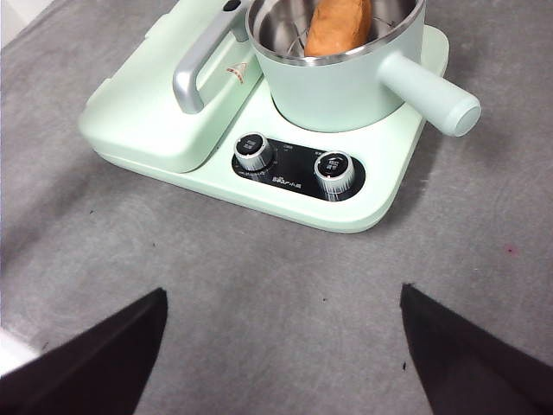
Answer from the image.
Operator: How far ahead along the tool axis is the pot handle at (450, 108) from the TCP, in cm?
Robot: Close to 18 cm.
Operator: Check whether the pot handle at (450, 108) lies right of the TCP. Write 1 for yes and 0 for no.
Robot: 1
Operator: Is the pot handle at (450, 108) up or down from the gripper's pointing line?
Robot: Shift up.
